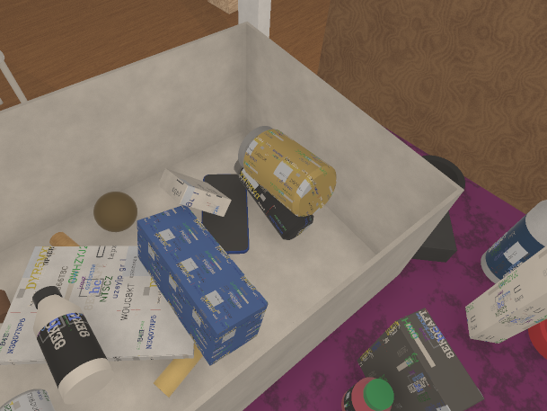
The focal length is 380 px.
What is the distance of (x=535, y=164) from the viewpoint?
79.3 centimetres

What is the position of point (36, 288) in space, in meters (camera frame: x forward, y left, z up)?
(0.514, 0.317, -0.110)

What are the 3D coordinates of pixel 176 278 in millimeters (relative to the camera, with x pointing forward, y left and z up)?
(458, 116, -87)

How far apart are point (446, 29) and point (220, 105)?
1.584ft

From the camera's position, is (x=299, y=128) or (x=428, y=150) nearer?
(x=299, y=128)

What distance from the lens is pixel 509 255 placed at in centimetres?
55.0

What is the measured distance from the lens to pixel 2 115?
0.443 m

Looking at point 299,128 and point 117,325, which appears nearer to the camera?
point 117,325

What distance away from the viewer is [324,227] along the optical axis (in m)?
0.635

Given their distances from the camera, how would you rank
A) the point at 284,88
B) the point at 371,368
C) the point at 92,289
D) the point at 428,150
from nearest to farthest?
the point at 371,368
the point at 92,289
the point at 284,88
the point at 428,150

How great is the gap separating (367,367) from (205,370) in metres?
0.210

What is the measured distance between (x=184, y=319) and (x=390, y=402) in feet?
0.838

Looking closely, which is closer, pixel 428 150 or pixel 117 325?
pixel 117 325

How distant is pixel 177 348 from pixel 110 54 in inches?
92.46

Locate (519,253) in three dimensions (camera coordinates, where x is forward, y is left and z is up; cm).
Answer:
(53.3, -34.5, -6.7)

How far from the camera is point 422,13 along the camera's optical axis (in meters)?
0.772

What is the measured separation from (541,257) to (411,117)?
1.925 ft

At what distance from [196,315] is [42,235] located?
32.0 cm

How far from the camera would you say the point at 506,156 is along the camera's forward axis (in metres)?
0.829

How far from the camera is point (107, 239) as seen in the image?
599 mm

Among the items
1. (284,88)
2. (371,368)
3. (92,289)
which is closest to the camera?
(371,368)

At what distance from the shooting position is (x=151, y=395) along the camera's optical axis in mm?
480

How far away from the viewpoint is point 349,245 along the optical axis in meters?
0.618
